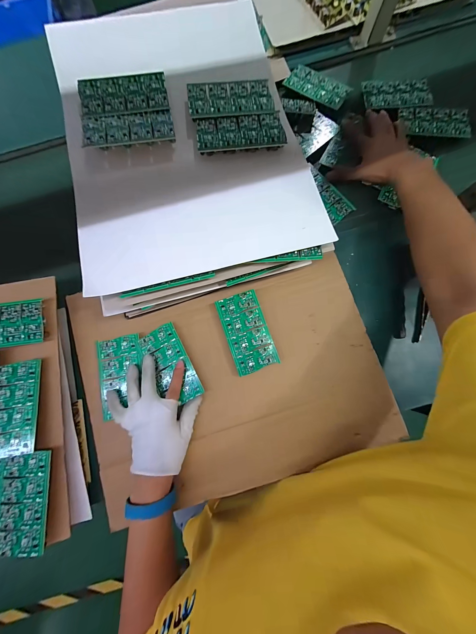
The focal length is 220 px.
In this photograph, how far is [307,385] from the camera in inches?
15.62

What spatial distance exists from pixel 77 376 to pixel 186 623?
0.361 m

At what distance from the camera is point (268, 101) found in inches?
14.31

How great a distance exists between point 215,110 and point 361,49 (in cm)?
44.1

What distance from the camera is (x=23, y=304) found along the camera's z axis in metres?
0.372

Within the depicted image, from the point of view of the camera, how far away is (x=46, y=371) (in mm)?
365

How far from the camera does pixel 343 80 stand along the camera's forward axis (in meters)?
0.492

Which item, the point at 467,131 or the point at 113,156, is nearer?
the point at 113,156

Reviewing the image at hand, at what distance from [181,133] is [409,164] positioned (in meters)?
0.376

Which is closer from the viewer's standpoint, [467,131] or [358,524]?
[358,524]

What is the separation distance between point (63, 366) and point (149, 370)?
155 millimetres

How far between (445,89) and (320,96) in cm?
36.8

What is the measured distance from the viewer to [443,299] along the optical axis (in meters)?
0.310

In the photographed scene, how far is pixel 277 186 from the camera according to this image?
1.110 ft

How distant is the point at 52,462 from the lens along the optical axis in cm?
33.9

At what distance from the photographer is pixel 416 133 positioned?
1.483ft

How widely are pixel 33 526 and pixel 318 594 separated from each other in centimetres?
39.4

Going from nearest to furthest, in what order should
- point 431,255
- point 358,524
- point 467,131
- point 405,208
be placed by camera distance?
point 358,524 → point 431,255 → point 405,208 → point 467,131

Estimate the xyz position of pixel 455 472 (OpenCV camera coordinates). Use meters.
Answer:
(0.181, 0.130, 0.187)

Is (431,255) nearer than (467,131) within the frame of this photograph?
Yes

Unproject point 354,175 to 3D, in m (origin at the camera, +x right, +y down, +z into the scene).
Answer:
(0.219, -0.265, 0.421)

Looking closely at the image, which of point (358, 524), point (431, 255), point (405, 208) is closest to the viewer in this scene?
point (358, 524)

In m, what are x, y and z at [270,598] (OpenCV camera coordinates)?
(0.027, 0.233, 0.186)
